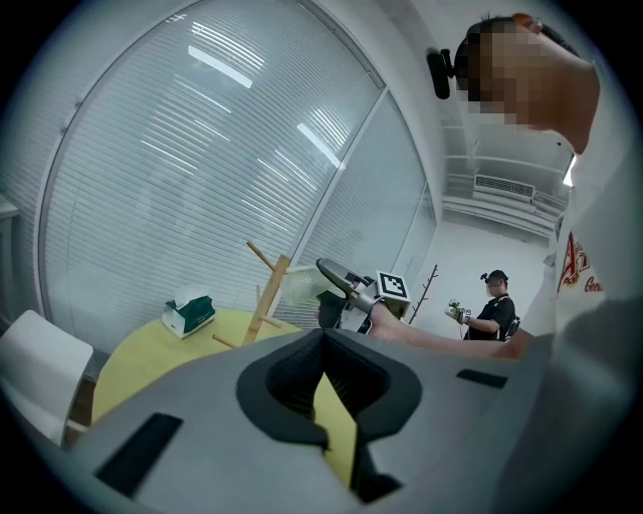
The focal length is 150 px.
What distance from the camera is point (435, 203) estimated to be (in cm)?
168.8

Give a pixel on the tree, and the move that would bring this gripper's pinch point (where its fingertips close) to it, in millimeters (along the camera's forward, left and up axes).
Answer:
(266,296), offset (153, 108, -20)

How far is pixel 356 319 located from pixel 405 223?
136.6cm

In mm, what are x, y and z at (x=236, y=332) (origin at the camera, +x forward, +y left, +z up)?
(453, 294, -265)

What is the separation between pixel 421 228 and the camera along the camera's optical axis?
161.3 cm

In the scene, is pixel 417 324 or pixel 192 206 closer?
pixel 192 206

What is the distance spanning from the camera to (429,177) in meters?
1.366

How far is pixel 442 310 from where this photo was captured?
1.784 metres

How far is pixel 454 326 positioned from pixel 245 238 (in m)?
2.652

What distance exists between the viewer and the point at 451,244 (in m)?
1.916

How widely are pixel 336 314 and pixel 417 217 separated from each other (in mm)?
1633

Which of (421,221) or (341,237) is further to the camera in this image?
(421,221)

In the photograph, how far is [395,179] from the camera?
102.3cm

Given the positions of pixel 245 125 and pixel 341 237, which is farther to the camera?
pixel 341 237

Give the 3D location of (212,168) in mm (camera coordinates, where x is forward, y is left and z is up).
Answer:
(404, 367, 299)

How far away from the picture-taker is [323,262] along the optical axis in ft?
0.917

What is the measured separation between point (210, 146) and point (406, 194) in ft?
4.556

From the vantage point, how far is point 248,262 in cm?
59.5
